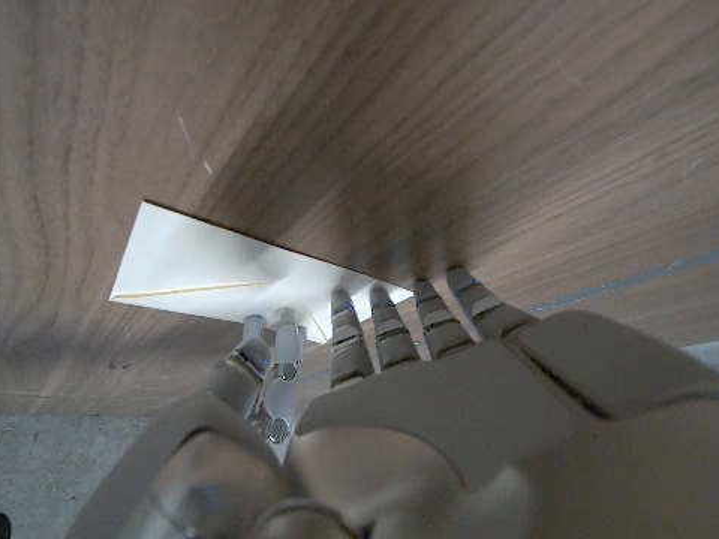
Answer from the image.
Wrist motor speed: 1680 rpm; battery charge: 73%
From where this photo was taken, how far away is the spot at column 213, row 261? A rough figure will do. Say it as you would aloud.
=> Seven inches
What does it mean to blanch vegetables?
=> Boil briefly, then cool in ice water
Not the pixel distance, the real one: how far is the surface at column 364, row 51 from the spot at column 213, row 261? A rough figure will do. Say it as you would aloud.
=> Five inches
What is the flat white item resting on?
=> A wood-grain surface
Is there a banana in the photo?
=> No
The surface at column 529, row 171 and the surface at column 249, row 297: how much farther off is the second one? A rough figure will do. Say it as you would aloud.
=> Three inches
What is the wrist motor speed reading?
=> The wrist motor speed is 1680 rpm.
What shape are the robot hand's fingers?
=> Long and thin
